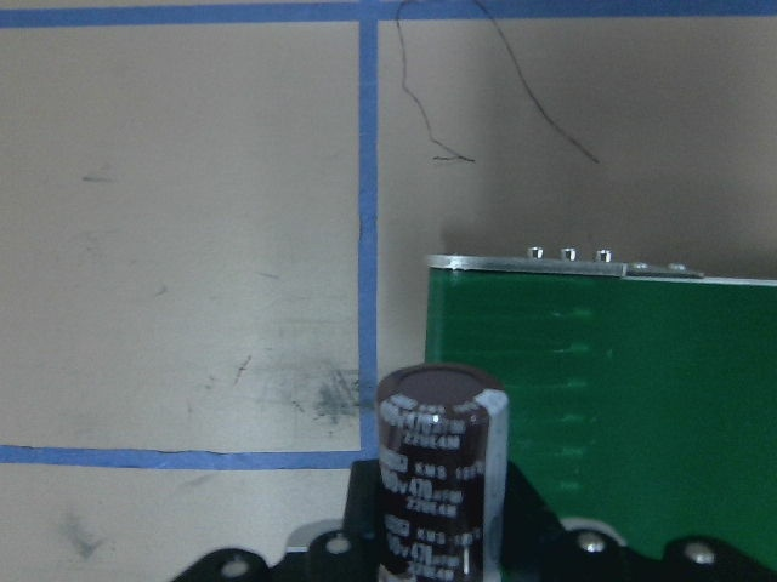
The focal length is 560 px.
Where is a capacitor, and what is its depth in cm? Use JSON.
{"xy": [443, 417], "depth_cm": 12.7}
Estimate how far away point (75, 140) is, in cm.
30.5
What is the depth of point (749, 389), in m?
0.235
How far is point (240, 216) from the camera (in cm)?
30.6
